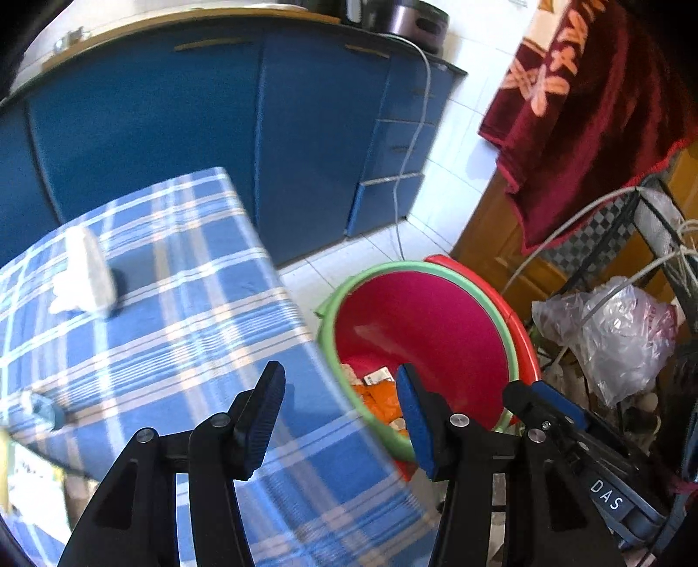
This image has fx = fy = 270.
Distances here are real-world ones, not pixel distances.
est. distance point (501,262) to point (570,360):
18.1 inches
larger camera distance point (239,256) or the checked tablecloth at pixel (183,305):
point (239,256)
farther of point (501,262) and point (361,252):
point (361,252)
